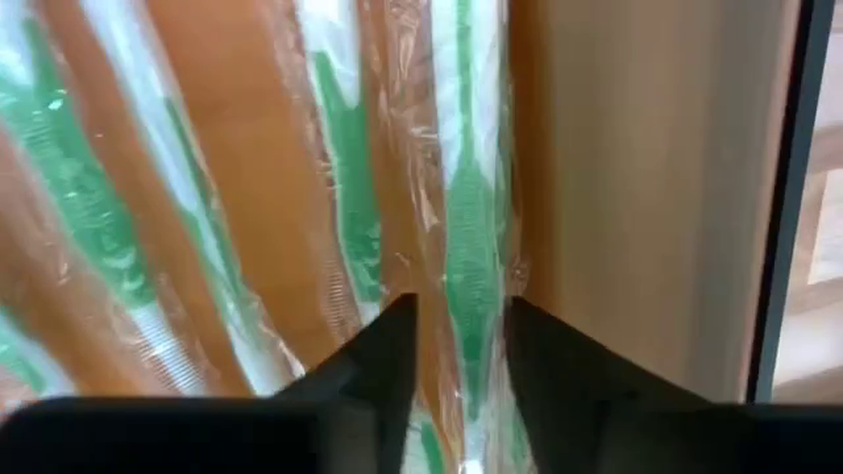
Checking: how far is the green-accented toothbrush at (x=40, y=123) from my camera right now (metres)? Roughly is fine.
Answer:
Roughly 0.09 m.
How far across, left or right, is the green-accented toothbrush at (x=40, y=123) from the jaws (metres)? Roughly is fine.
Answer:
Best guess: 0.09 m left.
